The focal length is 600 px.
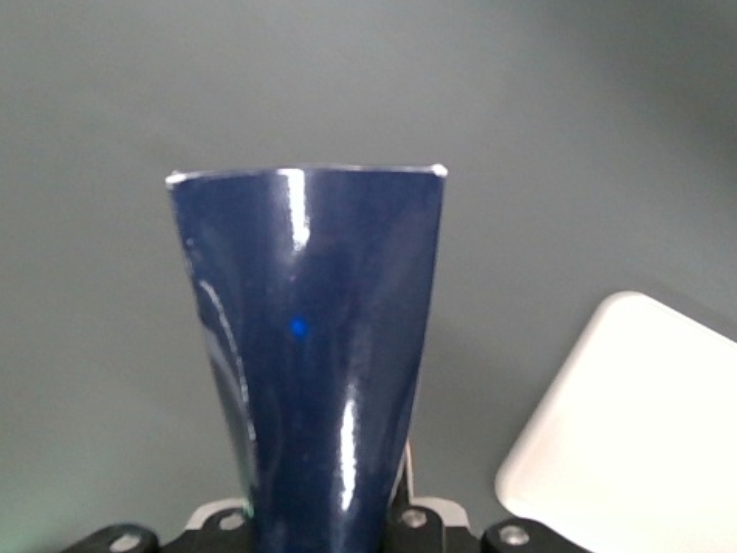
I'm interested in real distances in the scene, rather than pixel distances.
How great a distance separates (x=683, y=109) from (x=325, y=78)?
284 millimetres

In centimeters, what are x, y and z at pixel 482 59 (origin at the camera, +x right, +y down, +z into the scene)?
(8.8, -16.8, 46.2)

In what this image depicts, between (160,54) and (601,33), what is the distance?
1.119 ft

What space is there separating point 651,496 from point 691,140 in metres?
0.336

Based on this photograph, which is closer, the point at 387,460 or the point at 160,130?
the point at 387,460

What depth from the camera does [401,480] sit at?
13.5 cm

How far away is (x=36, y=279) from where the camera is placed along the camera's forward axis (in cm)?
51.4

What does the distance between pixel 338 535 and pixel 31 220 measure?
19.51 inches

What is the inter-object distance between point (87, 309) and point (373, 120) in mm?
294

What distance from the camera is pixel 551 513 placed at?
22.48 inches

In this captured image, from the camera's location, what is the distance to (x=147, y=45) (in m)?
0.461

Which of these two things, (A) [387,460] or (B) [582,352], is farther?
(B) [582,352]

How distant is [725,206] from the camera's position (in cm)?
49.8

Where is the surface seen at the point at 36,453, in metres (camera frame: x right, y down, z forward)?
(-0.305, 0.162, 0.553)

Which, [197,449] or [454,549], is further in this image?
[197,449]

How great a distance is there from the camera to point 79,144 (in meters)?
0.482

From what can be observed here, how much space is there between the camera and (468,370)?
54.1 cm

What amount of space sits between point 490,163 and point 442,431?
24.7 centimetres

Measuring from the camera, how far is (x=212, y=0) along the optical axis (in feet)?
1.489

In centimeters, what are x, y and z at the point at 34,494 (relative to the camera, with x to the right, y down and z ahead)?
(-31.3, 20.5, 56.6)

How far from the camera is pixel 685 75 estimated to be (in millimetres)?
463
